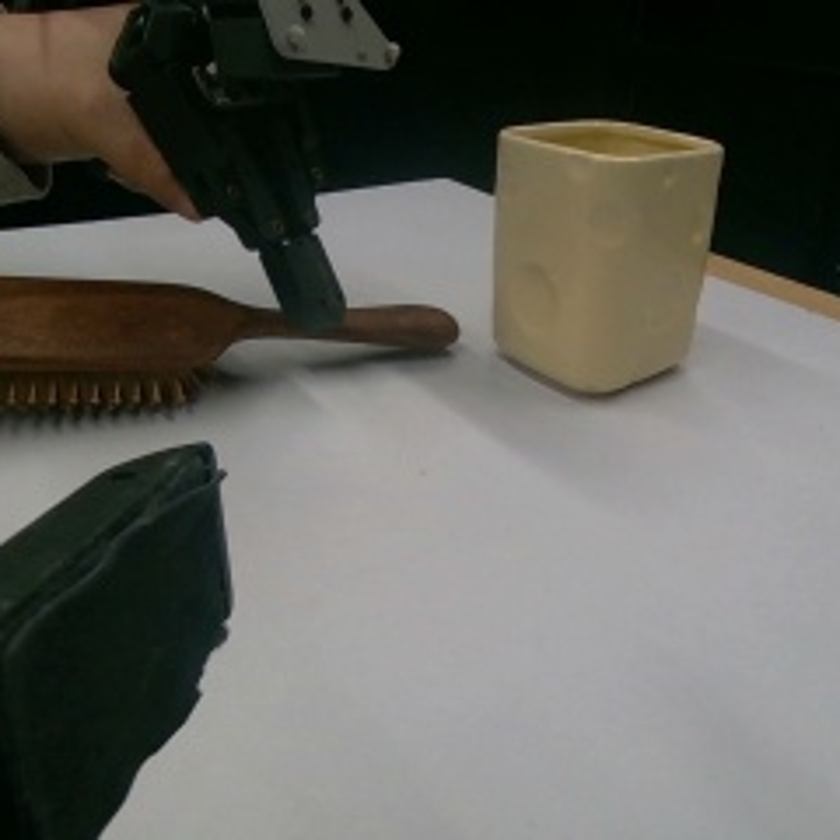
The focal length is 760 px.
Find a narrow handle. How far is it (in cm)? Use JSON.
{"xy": [407, 327], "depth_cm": 37.4}
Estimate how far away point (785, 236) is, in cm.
164.4
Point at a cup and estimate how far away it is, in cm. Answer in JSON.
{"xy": [603, 183], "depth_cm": 30.5}
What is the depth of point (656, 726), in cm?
20.3
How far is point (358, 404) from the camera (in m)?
0.344
